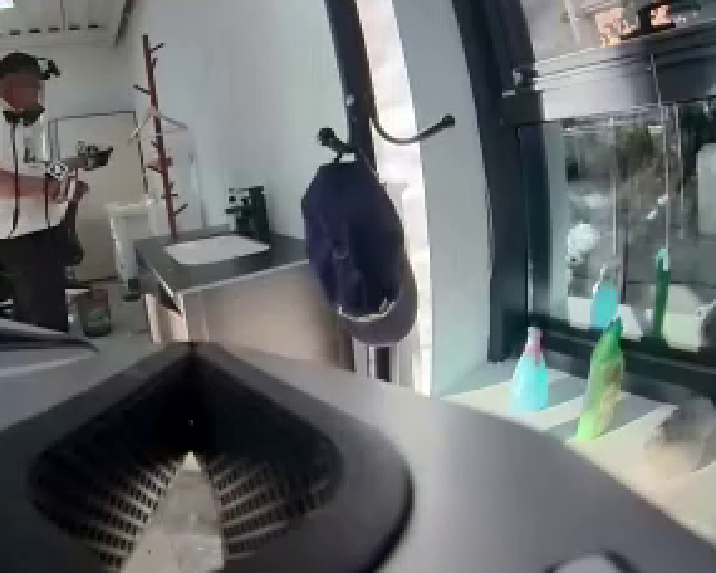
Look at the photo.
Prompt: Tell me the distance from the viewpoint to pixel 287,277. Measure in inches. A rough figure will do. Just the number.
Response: 38

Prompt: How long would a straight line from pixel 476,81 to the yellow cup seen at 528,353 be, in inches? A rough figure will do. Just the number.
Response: no yellow cup in this image

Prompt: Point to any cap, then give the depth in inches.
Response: 355,240, 18 inches

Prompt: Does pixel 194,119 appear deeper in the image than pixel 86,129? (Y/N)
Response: N

